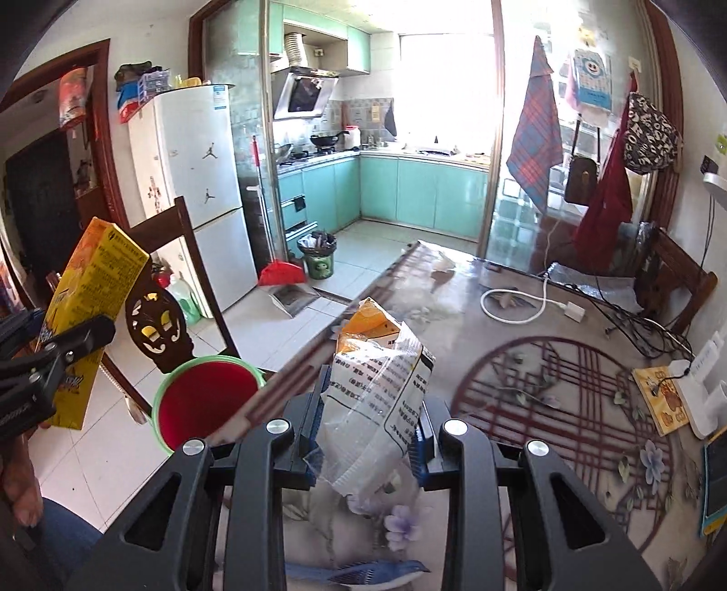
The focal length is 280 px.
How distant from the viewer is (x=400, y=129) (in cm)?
265.1

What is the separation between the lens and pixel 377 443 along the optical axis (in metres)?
0.074

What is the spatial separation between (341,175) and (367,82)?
1387mm

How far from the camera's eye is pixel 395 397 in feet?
0.274

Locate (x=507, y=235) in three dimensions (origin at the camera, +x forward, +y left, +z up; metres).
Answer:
(1.050, -0.605, 0.300)

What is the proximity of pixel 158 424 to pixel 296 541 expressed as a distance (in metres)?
0.355

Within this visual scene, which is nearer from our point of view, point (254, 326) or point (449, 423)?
point (449, 423)

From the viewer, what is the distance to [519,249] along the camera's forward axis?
3.464 ft

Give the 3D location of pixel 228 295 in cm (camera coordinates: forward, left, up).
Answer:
(173.2, 92.0, 7.3)

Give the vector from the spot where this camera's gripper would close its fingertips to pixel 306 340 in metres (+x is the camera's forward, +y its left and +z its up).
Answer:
(1.390, 0.320, -0.150)

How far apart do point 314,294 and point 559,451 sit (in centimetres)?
170.3

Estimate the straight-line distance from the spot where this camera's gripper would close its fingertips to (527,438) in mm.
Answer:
292

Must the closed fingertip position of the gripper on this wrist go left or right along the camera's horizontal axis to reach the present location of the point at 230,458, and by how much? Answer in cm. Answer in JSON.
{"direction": "left", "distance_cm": 3.9}

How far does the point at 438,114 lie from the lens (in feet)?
7.684

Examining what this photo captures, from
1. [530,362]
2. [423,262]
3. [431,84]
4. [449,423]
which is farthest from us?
[431,84]

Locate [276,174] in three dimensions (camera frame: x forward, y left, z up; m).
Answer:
(1.514, 0.538, 0.807)

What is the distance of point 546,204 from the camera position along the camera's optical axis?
823mm

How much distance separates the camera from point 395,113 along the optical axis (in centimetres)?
256.9

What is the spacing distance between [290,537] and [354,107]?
3.640 metres

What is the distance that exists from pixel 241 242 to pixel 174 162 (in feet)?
2.405

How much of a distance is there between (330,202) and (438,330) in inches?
88.76

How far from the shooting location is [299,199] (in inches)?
81.85

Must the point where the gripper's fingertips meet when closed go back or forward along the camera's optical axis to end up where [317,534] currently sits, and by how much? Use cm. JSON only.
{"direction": "forward", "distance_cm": 8.2}

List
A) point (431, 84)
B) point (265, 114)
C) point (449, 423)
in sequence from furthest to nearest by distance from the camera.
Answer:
point (431, 84), point (265, 114), point (449, 423)

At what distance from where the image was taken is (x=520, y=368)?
0.380 metres

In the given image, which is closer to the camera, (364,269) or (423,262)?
(423,262)

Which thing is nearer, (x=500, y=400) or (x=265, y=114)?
(x=500, y=400)
